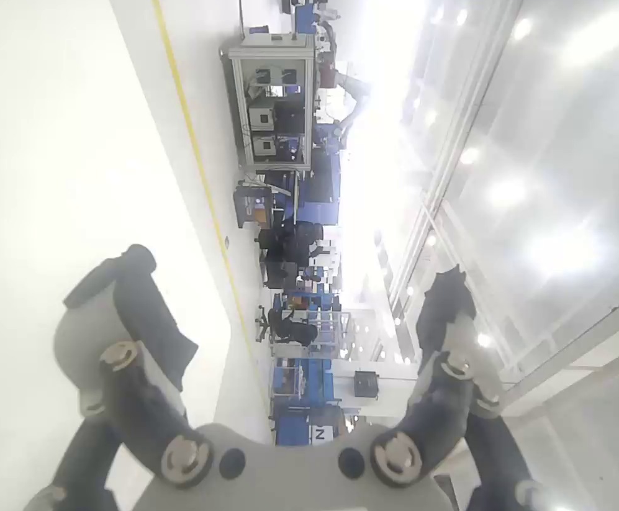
How much distance separates the camera from the table @ x=10, y=187? (in feet) Number only.

0.8

Between the surface at x=312, y=208 and the surface at x=315, y=261, which is at greater depth?

surface at x=315, y=261

If you measured straight from the surface at x=315, y=261 to the table @ x=10, y=187 with a ruler, what would you get? (in feet) Number only.

18.1

What's the depth of the surface at x=51, y=397 in this frame? (in feet) Number only.

0.9

Estimate how far from the lens the surface at x=541, y=123 is. (in feet) Number only.

14.7

what is distance of the surface at x=442, y=61 to the camera
(in feet) Number only.

19.2

What is the depth value of the surface at x=387, y=141? (in feet) Number only.

21.6

